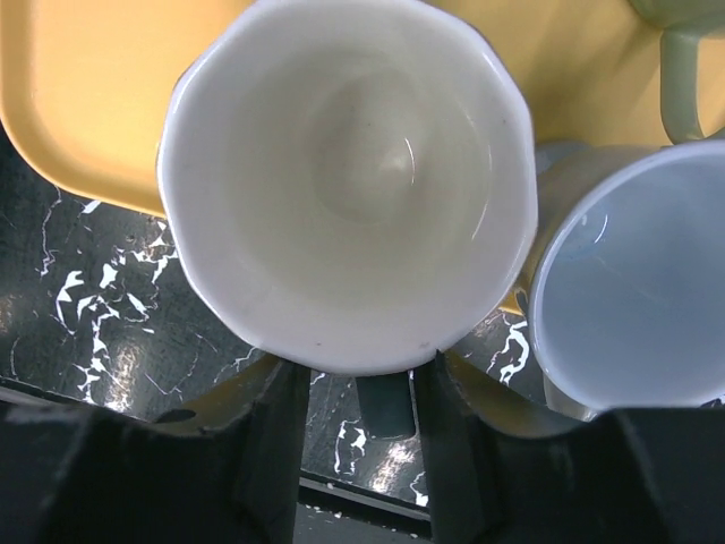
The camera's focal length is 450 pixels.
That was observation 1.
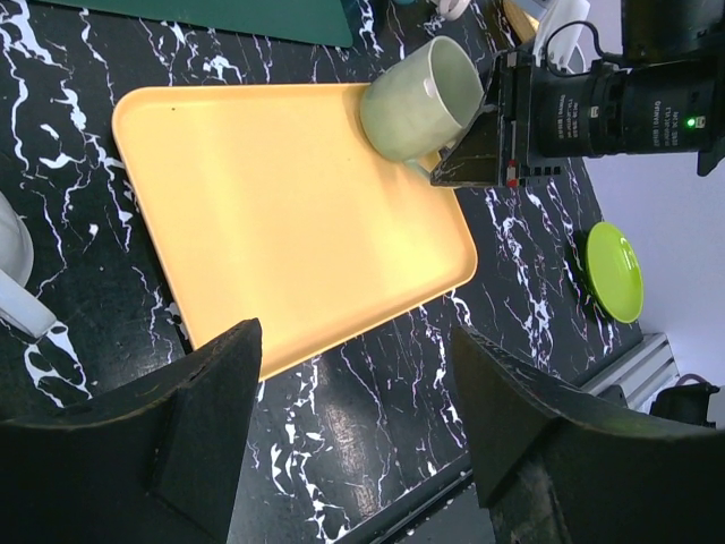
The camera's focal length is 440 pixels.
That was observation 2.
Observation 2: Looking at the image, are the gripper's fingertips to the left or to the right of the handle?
Right.

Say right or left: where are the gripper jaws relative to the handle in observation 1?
Left.

